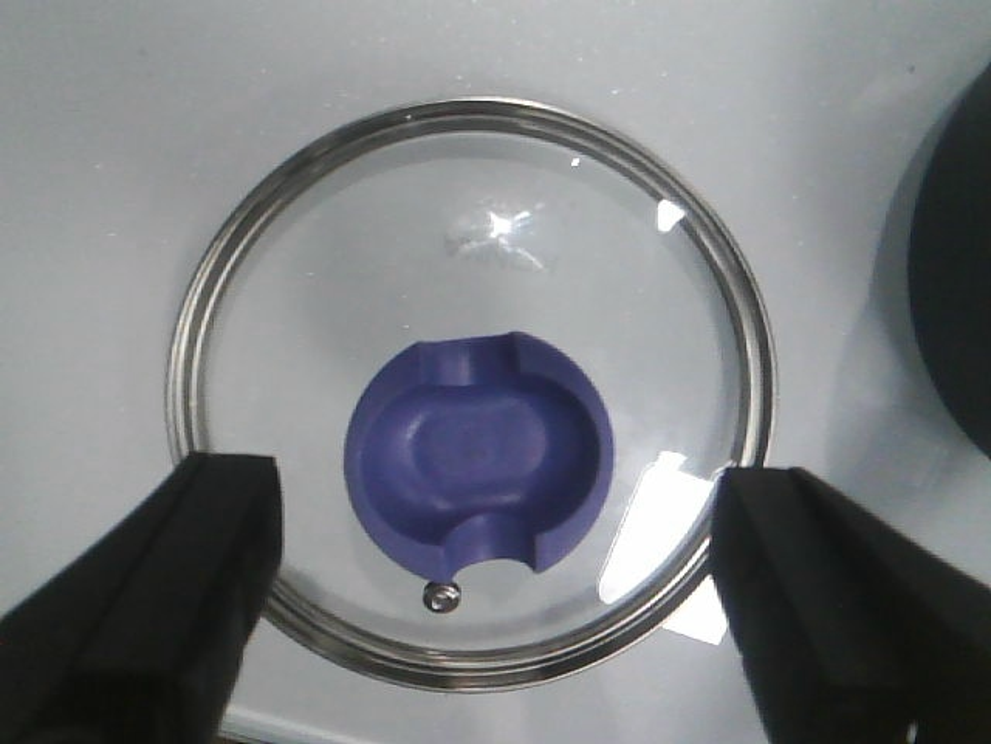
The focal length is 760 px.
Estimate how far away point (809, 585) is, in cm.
8.6
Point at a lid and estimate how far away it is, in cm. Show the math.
Location: (483, 264)
Endpoints: (328, 135), (627, 645)
Size in the image = √((627 − 328)² + (645 − 135)²) = 591 px
True size ≈ 17.2 cm
Distance from the camera = focal length × true size ÷ size in the image = 760 × 17.2 ÷ 591 = 22.1 cm
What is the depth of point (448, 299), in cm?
21.8
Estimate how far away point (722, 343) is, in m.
0.224
